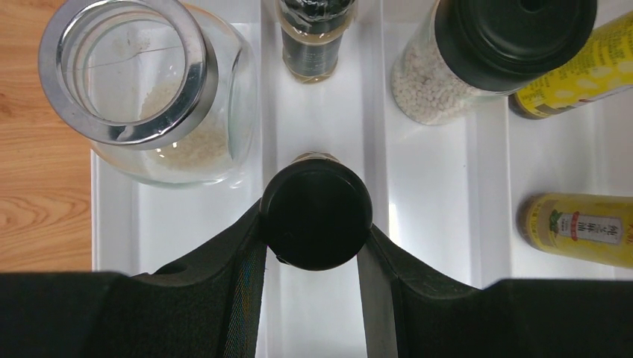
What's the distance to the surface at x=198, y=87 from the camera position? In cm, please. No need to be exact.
Its depth is about 13 centimetres.
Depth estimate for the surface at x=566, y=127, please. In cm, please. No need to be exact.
Depth: 25 centimetres.
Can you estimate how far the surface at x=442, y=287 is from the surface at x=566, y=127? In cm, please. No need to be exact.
About 25 centimetres apart.
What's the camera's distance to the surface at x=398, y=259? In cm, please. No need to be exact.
Roughly 9 centimetres.
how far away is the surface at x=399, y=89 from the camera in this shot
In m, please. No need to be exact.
0.23 metres, roughly.
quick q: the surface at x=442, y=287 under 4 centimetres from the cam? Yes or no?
no
